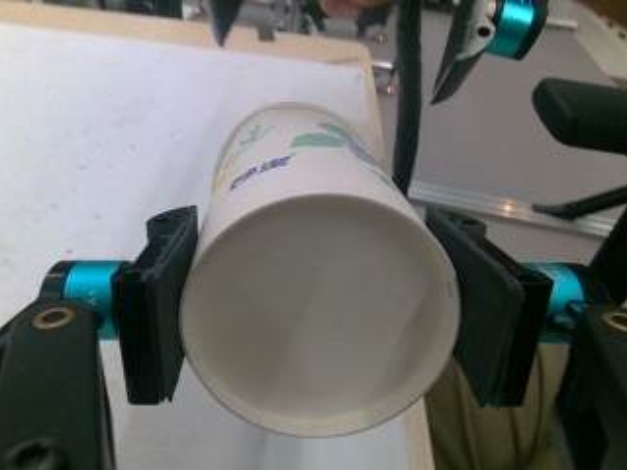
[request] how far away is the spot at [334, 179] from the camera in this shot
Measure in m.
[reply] 0.082 m
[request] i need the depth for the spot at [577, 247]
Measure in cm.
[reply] 118.5 cm
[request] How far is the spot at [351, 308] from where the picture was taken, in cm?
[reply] 8.2 cm
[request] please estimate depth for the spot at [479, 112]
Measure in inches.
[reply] 63.2 in
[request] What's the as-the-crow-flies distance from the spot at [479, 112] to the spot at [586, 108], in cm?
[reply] 136.9 cm
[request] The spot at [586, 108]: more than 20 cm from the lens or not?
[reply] Yes
